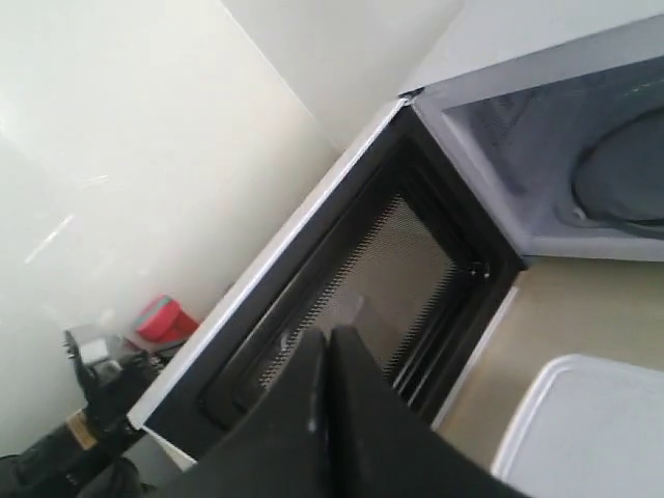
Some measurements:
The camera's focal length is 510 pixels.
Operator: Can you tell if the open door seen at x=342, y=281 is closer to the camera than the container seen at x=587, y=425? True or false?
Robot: false
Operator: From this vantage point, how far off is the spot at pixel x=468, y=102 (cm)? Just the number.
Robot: 39.3
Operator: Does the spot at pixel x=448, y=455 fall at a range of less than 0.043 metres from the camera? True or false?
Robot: false
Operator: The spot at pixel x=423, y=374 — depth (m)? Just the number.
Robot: 0.494
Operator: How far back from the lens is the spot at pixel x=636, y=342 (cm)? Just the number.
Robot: 43.4
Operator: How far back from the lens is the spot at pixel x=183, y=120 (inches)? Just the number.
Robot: 31.0
